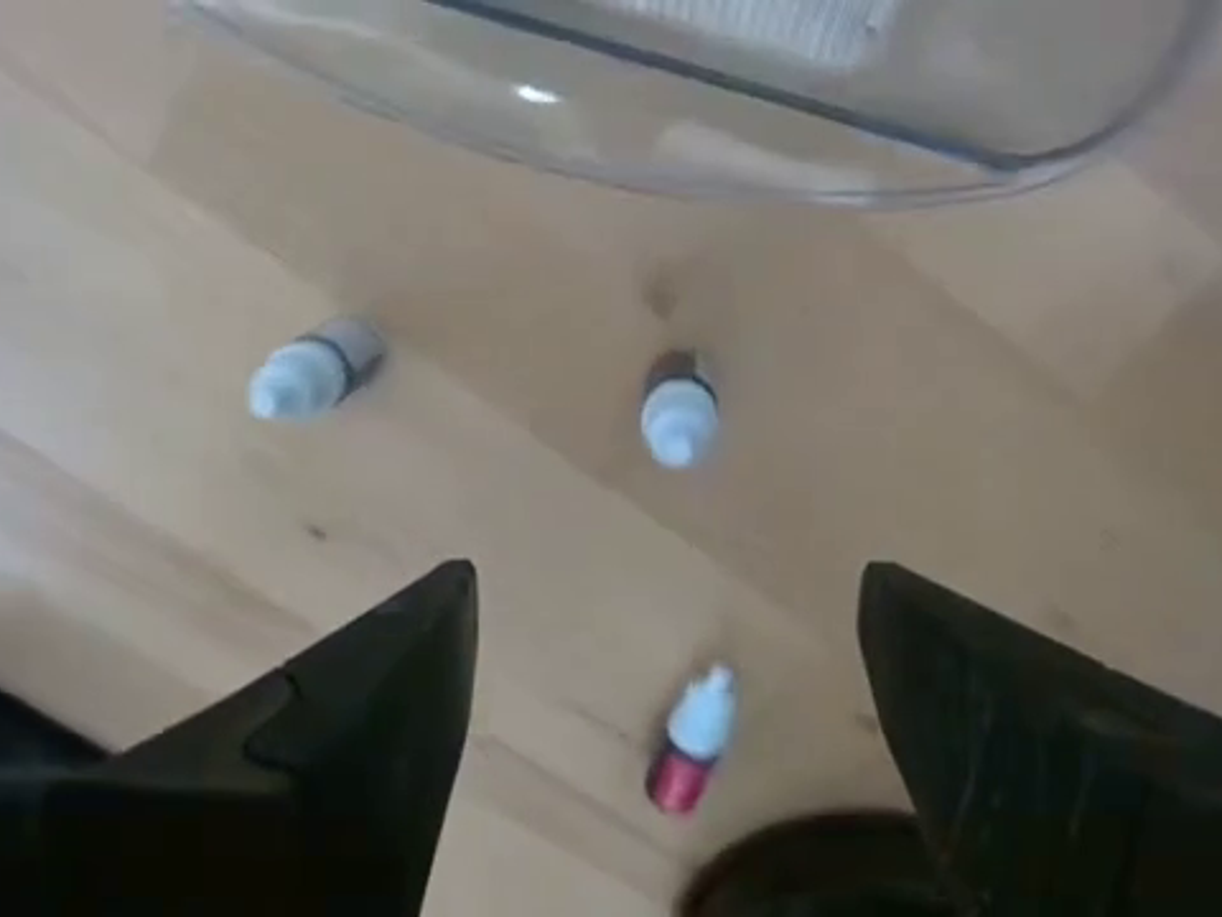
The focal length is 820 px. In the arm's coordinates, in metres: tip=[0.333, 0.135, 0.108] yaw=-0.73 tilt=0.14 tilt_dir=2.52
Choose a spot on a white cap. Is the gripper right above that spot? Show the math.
White cap: at (681, 406)
Going straight down, the gripper lands at: (704, 415)
Offset right in the image ≈ -0.005 m
Offset up in the image ≈ 0.002 m
Image right, in the arm's axes = (cos(yaw), sin(yaw)) = (cos(-0.73), sin(-0.73)) = (0.745, -0.667)
Image up, in the arm's axes = (-sin(yaw), cos(yaw)) = (0.667, 0.745)
Move = offset right * image right + offset up * image up = -0.005 * (0.745, -0.667) + 0.002 * (0.667, 0.745) = (-0.002, 0.005) m
New position = tip + move = (0.333, 0.135) + (-0.002, 0.005) = (0.331, 0.140) m
Length of the move = sqrt((-0.002)^2 + 0.005^2) = 0.005 m
Lined up (within 0.02 m)? 0.005 < 0.02, so yes
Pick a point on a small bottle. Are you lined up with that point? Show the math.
Small bottle: at (319, 368)
Going straight down, the gripper lands at: (704, 415)
Offset right in the image ≈ -0.087 m
Offset up in the image ≈ 0.007 m
Image right, in the arm's axes = (cos(yaw), sin(yaw)) = (cos(-0.73), sin(-0.73)) = (0.745, -0.667)
Image up, in the arm's axes = (-sin(yaw), cos(yaw)) = (0.667, 0.745)
Move = offset right * image right + offset up * image up = -0.087 * (0.745, -0.667) + 0.007 * (0.667, 0.745) = (-0.060, 0.063) m
New position = tip + move = (0.333, 0.135) + (-0.060, 0.063) = (0.273, 0.198) m
Length of the move = sqrt((-0.060)^2 + 0.063^2) = 0.087 m
Lined up (within 0.02 m)? 0.087 >= 0.02, so no
